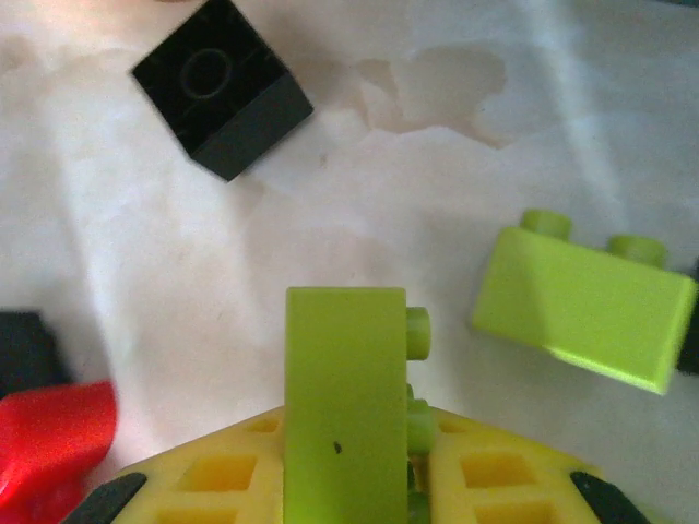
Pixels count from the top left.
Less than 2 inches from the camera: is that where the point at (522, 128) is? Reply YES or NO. NO
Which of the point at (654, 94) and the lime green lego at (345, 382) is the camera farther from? the point at (654, 94)
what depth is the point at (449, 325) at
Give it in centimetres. 10.6 centimetres
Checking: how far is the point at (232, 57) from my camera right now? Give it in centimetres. 10.3 centimetres
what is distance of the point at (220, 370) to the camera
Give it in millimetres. 119 millimetres
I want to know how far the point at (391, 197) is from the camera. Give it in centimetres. 11.4 centimetres
